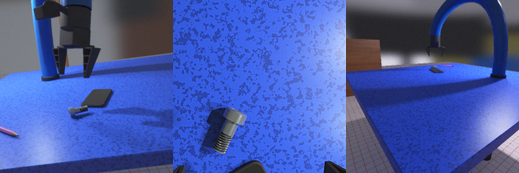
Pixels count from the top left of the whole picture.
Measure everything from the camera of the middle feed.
Input: What's the range from the camera to the bolt located at (229, 128) (millimeters)? Leave out the unit.
Output: 215
Input: Point (209, 113) is how far from the camera (millimeters)? Leave out the unit.
Output: 231
Input: Where along the depth axis is point (218, 46), counting from the camera (millimeters)? Leave out the unit.
Output: 232
Input: Could you work out the distance between the bolt located at (229, 128) and point (279, 172) (millimeters)? Leave out the unit.
Output: 84
Input: How far does the camera sit from point (287, 65) (millimeters)? Leave out the unit.
Output: 247
Input: What's the camera depth reading for point (279, 172) (millimeters)? Leave out the unit.
Output: 247
